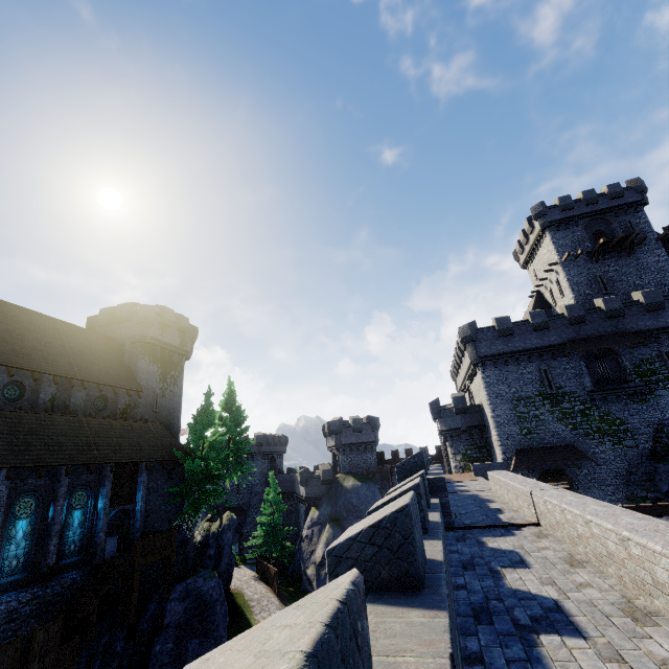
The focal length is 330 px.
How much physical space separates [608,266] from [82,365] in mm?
51725

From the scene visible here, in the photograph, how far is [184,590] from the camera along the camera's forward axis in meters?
21.9

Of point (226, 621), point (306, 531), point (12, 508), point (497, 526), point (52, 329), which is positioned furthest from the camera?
point (306, 531)

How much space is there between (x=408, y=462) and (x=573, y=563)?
677 centimetres

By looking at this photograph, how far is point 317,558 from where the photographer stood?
35.6 m

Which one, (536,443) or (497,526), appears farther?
(536,443)

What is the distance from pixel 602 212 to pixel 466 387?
994 inches

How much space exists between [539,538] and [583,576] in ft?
10.2

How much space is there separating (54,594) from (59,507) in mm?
4275

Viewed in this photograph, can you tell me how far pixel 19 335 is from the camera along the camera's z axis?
22859 mm

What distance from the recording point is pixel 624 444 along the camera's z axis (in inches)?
1065

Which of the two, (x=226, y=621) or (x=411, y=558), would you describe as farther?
(x=226, y=621)

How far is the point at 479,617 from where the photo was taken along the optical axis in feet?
18.2

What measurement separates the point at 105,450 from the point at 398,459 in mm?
35016

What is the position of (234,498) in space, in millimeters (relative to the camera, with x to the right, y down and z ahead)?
(-16060, 26318, 53812)

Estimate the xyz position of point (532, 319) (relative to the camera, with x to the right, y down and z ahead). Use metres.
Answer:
(18.39, -1.41, 31.05)

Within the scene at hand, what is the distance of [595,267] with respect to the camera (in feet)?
122

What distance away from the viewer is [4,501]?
1672 centimetres

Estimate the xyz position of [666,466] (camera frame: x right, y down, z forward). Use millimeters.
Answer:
(24014, 9568, 24203)

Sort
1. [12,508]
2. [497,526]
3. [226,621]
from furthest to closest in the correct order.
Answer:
[226,621], [12,508], [497,526]

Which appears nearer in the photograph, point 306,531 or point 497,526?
point 497,526

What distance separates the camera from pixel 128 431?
25.8m

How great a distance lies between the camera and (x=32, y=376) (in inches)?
853
